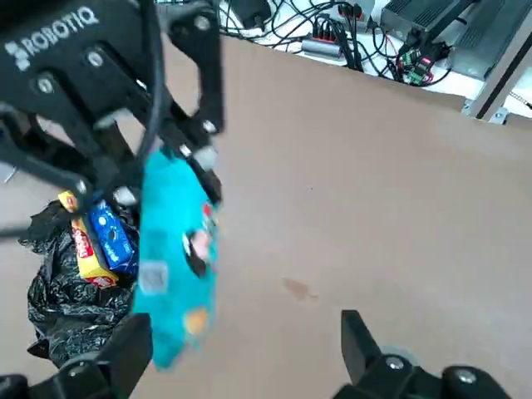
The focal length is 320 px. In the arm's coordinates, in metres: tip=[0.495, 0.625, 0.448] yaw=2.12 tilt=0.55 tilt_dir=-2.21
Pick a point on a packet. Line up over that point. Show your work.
Packet: pixel (175, 258)
Spot straight below the gripper: (321, 327)
Error right in the image ≈ -0.040 m
Error up in the image ≈ 0.029 m
Image right, in the arm's axes = (cos(yaw), sin(yaw)) = (cos(2.12), sin(2.12)) = (-0.522, 0.853)
Image up, in the arm's axes = (-sin(yaw), cos(yaw)) = (-0.853, -0.522)
Move = error right × image right + error up × image up = -0.040 × (-0.522, 0.853) + 0.029 × (-0.853, -0.522) = (-0.004, -0.049) m
Goal = tip + move = (0.495, 0.625) + (-0.004, -0.049) = (0.491, 0.576) m
Length of the move = √((-0.004)² + (-0.049)²) = 0.049 m
Lined up already (within 0.02 m)? 0.049 ≥ 0.02, so no
